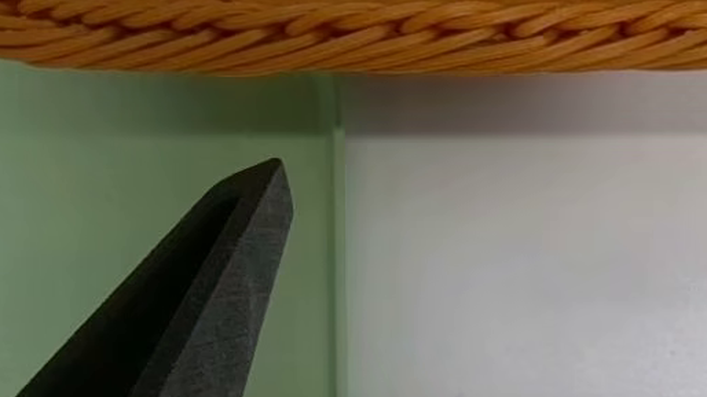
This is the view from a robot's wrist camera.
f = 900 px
The depth at the surface at (208,146) is 29.1 centimetres.
From the lens, the surface at (424,275) is about 28.2 centimetres away.
Along the camera's viewing axis, the surface at (687,305) is 27.0 centimetres out.
